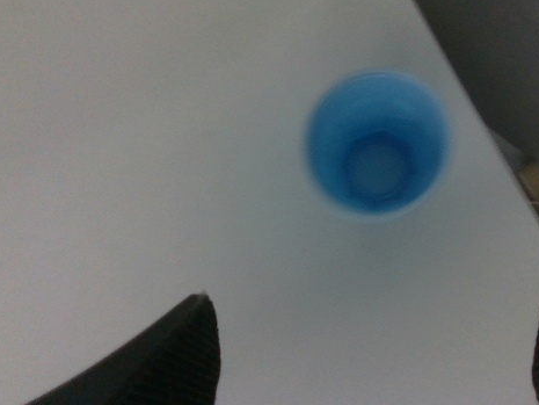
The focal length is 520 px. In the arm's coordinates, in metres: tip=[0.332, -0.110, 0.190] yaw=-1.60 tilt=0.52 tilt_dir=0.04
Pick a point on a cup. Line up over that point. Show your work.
Cup: pixel (378, 144)
Going straight down, the gripper lands at: (371, 308)
Offset right in the image ≈ 0.005 m
Offset up in the image ≈ 0.097 m
Image right, in the arm's axes = (cos(yaw), sin(yaw)) = (cos(-1.60), sin(-1.60)) = (-0.029, -1.000)
Image up, in the arm's axes = (-sin(yaw), cos(yaw)) = (1.000, -0.029)
Move = offset right × image right + offset up × image up = 0.005 × (-0.029, -1.000) + 0.097 × (1.000, -0.029) = (0.097, -0.008) m
New position = tip + move = (0.332, -0.110) + (0.097, -0.008) = (0.429, -0.118) m
Distance to move = √(0.097² + (-0.008)²) = 0.097 m
Already lined up (within 0.02 m)? 0.097 ≥ 0.02, so no
